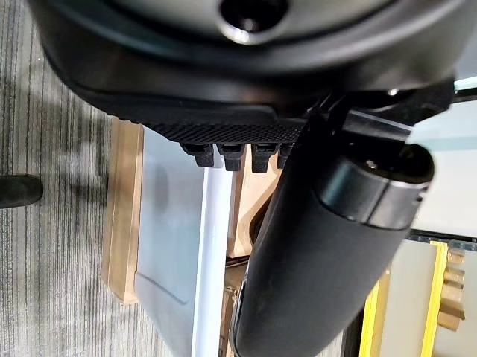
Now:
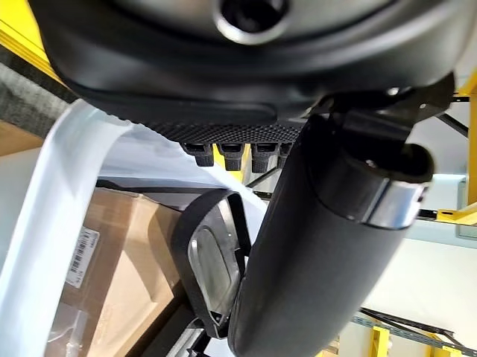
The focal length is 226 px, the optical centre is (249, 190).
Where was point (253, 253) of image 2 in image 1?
on the gripper
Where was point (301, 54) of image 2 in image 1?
on the gripper
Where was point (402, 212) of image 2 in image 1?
on the gripper
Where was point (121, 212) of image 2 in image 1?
hidden
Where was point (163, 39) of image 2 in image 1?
on the gripper
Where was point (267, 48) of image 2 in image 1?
on the gripper
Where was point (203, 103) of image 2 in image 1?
on the gripper
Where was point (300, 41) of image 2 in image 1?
on the gripper
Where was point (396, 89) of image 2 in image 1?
on the gripper
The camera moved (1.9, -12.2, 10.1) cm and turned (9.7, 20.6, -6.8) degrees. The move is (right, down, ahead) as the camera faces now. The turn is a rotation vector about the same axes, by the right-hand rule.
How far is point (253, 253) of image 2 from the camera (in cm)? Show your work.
Match in image 1: it moves with the camera, so can't triangulate
Depth by eye ≈ 8.7 cm
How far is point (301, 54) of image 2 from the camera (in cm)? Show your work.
Match in image 1: it moves with the camera, so can't triangulate
Depth by eye ≈ 4.2 cm
